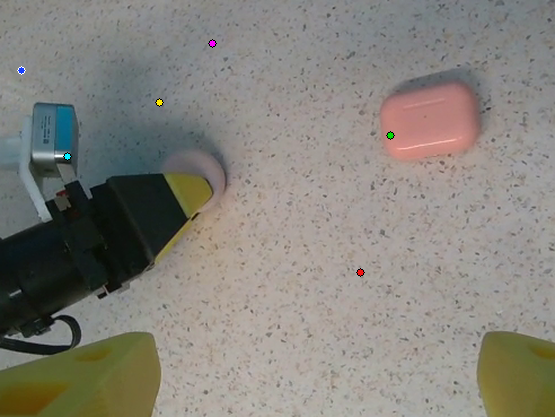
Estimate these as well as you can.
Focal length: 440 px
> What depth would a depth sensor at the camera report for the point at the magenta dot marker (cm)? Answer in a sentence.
The camera depth at the point at the magenta dot marker is 37.1 centimetres.
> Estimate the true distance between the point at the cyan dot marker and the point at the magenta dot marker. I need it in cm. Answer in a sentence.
As the crow flies, the point at the cyan dot marker to the point at the magenta dot marker is 15.6 centimetres.
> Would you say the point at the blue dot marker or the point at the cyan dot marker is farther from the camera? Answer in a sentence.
Comparing the point at the blue dot marker with the point at the cyan dot marker, the object at greater depth is the point at the blue dot marker.
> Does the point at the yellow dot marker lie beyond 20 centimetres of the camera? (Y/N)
Y
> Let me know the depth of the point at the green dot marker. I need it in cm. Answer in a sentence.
The estimated depth of the point at the green dot marker from the camera is 27.2 centimetres.
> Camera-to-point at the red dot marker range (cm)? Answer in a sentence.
Measured from the camera, the point at the red dot marker is 29.4 centimetres away.
